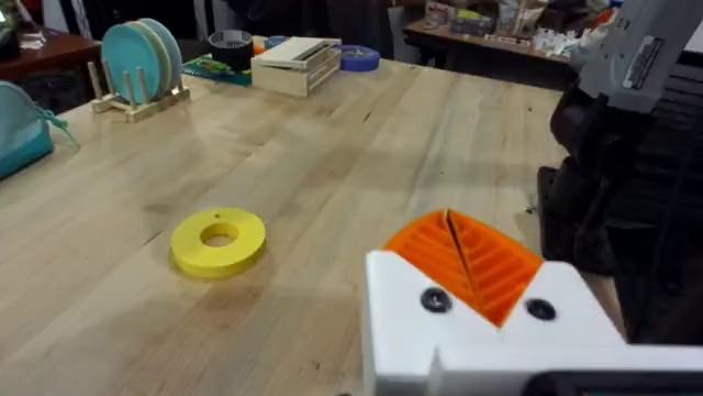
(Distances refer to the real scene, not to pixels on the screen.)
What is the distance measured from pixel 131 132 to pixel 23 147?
0.424 feet

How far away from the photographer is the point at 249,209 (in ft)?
1.500

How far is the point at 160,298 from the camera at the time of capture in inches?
13.64

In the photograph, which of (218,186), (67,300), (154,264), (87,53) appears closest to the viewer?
(67,300)

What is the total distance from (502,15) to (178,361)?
2.217 m

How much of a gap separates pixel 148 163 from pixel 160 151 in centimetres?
3.4

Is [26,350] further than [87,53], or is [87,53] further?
[87,53]

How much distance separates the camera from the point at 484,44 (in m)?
2.009

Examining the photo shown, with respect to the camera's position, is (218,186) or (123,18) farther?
(123,18)

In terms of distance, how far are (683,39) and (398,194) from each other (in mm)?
304

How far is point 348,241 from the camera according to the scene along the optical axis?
0.425m

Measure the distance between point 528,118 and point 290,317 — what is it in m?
0.610

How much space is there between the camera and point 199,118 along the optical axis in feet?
2.091

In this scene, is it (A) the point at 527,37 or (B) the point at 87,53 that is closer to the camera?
(B) the point at 87,53

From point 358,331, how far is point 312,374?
0.176ft

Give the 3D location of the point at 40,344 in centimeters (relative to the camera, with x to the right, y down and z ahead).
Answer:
(-23.4, 10.8, 30.4)

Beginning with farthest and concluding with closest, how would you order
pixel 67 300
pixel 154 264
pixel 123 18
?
pixel 123 18 → pixel 154 264 → pixel 67 300

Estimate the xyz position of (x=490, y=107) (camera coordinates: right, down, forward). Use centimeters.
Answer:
(27.3, -18.2, 76.9)

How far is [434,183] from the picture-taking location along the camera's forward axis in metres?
0.531

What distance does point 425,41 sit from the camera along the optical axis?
2131 mm

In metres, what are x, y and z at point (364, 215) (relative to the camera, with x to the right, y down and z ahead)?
(0.018, 0.015, 0.464)

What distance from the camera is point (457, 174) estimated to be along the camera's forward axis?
0.554 meters

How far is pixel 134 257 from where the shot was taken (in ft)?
1.255
